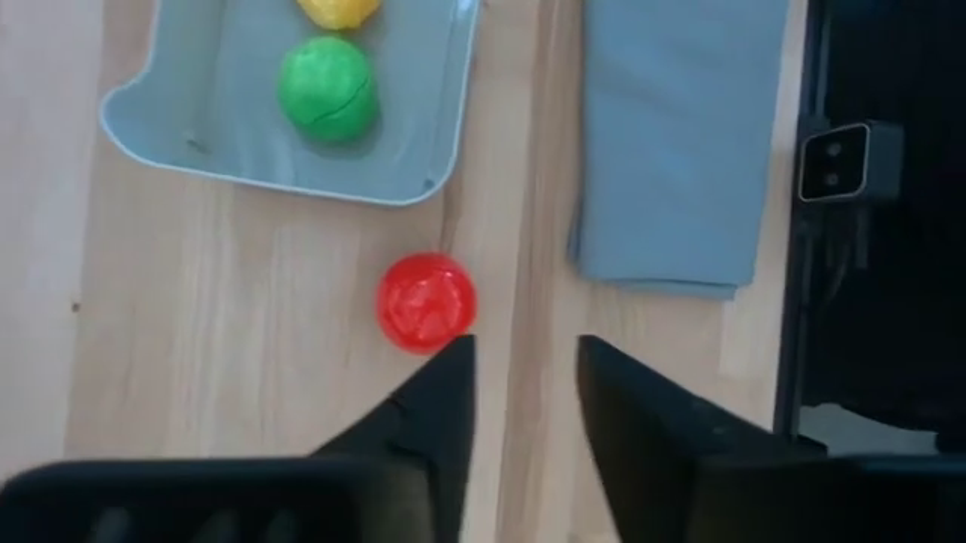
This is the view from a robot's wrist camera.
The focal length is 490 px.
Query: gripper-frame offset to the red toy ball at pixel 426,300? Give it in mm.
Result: 41 mm to the left, 40 mm down and 131 mm forward
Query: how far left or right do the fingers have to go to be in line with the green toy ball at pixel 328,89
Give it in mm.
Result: 86 mm to the left
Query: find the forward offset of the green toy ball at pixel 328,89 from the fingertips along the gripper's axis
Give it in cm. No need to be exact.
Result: 15 cm
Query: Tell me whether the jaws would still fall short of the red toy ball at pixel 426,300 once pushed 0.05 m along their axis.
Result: Yes
